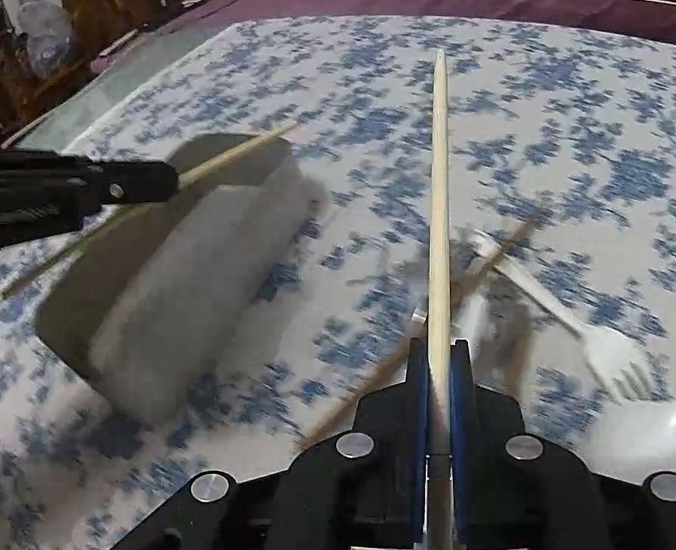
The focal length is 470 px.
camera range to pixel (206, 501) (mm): 70
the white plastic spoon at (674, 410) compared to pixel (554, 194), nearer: white plastic spoon at (674, 410)
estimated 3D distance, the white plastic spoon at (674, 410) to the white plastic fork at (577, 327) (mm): 67
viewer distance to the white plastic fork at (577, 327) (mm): 210
